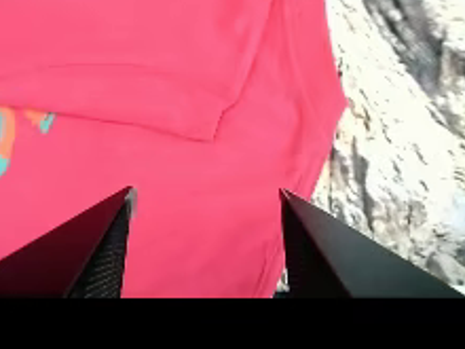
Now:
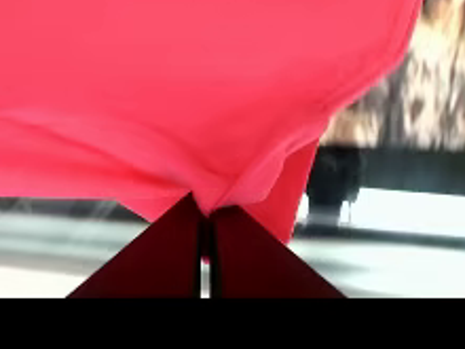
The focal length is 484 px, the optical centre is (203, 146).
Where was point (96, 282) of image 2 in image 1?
on the gripper
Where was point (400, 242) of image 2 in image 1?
out of view
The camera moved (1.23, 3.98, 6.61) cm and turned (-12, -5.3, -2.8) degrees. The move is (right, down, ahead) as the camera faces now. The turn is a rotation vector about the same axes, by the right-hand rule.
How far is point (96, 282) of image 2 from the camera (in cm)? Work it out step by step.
In image 1: it moves with the camera, so can't triangulate
Depth ≈ 14.5 cm
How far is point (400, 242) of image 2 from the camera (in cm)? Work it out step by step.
In image 1: out of view, so can't triangulate
Depth ≈ 33.1 cm
